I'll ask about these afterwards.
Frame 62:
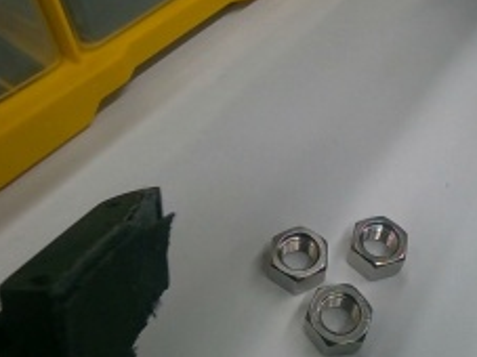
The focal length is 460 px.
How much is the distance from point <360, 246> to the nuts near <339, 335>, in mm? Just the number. 34
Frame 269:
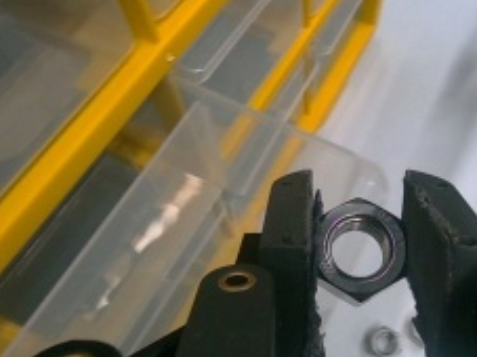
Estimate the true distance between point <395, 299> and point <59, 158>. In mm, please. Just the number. 256
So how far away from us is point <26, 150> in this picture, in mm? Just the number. 153
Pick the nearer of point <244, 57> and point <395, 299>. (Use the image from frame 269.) point <244, 57>
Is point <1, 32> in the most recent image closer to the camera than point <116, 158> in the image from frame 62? yes
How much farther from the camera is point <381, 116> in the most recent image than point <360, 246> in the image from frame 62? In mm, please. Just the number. 236
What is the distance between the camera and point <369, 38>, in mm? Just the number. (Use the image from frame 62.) 259
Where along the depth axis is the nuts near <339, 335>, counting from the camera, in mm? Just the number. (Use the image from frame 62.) 144
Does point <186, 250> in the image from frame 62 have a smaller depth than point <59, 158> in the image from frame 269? no
